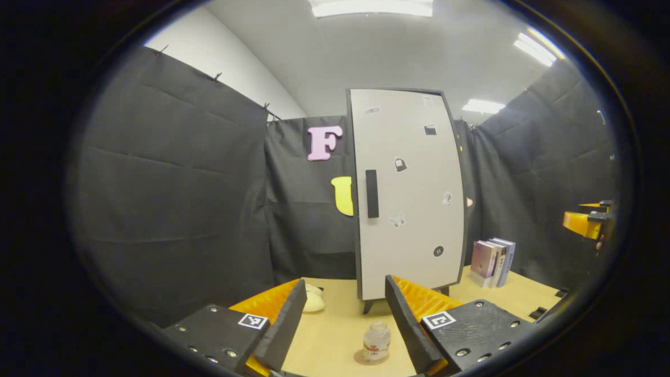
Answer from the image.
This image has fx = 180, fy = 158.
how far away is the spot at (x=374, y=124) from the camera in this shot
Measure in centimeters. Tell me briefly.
Somewhere near 54.4cm.

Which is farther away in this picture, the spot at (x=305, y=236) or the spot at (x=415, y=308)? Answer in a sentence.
That's the spot at (x=305, y=236).

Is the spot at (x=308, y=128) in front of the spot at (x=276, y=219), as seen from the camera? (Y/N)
N

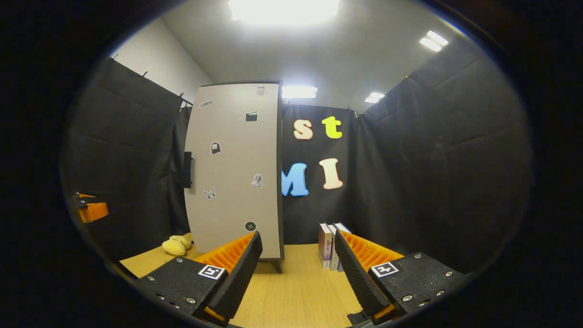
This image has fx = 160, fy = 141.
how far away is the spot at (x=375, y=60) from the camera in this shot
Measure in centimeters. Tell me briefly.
Somewhere near 162.8cm.

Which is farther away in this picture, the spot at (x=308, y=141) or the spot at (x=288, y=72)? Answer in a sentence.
That's the spot at (x=288, y=72).

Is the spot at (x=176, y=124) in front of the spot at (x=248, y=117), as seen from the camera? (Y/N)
N

